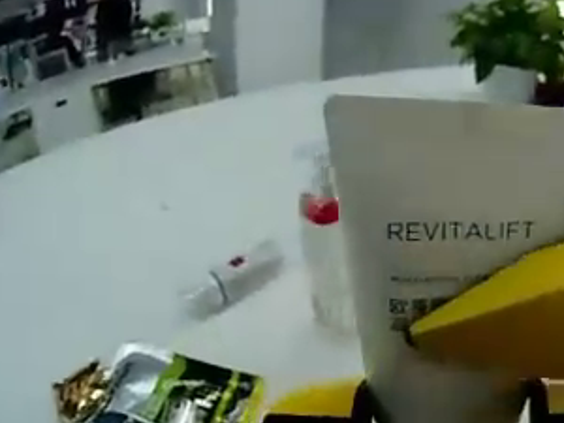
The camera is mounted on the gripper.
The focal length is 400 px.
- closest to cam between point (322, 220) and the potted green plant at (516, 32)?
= point (322, 220)
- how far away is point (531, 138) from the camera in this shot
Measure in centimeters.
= 6.3
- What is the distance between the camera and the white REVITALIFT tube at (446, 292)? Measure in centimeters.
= 7.7
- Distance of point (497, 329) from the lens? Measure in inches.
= 2.5
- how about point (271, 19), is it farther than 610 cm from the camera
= no
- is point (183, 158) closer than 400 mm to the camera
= no
